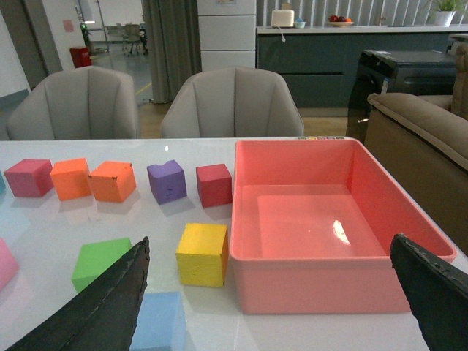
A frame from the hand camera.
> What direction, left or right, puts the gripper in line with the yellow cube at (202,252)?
Left
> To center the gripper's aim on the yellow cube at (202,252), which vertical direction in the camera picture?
Down
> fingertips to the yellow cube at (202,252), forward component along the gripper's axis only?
7.9 inches
